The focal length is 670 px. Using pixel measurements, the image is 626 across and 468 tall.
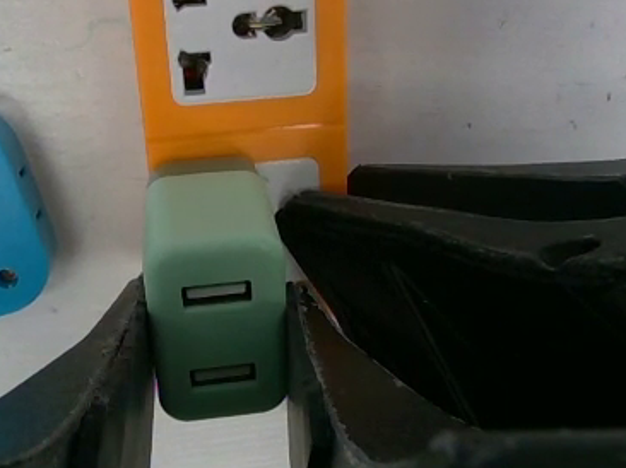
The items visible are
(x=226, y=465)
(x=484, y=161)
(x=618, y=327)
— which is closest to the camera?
(x=618, y=327)

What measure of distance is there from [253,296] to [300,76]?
5.7cm

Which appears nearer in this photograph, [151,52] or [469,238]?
[469,238]

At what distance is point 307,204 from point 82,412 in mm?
83

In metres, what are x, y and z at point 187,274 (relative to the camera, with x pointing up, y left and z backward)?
(-0.007, 0.022, -0.118)

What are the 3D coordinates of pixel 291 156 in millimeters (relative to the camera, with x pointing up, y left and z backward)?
(19, 5, -161)

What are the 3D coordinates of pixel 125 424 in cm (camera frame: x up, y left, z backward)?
(-2.7, 2.7, -9.7)

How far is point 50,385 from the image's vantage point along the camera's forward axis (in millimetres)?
90

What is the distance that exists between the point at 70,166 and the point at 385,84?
9.2 cm

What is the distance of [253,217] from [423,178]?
0.180 feet

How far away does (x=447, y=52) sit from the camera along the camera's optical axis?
0.628ft

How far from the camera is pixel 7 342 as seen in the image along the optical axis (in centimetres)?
19.8

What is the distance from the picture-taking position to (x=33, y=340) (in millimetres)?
200

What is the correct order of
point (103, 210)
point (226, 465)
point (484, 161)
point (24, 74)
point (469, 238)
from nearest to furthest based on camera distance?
point (469, 238) < point (24, 74) < point (103, 210) < point (484, 161) < point (226, 465)

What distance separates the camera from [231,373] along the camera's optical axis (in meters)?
0.13

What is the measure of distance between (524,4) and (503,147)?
0.04 m

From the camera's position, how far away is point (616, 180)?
0.13 meters

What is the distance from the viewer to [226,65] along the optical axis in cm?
14.8

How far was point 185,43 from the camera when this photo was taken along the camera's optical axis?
0.471 feet

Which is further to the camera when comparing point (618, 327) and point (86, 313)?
point (86, 313)

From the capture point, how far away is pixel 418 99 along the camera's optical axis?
196 mm

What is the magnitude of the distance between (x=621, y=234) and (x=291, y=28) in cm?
8.3

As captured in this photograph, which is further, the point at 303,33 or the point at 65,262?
the point at 65,262
